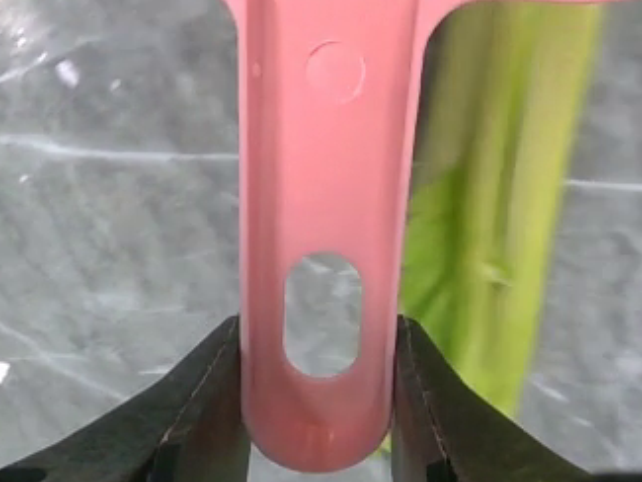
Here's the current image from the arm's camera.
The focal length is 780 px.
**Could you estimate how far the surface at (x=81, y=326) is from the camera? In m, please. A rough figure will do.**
roughly 0.27 m

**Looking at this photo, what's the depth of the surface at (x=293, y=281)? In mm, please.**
roughly 278 mm

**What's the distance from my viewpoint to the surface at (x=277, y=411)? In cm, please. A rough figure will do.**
roughly 14 cm

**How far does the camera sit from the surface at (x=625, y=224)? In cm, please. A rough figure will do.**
roughly 28 cm

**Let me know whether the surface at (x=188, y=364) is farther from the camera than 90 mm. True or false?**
true

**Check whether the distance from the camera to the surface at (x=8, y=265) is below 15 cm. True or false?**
false

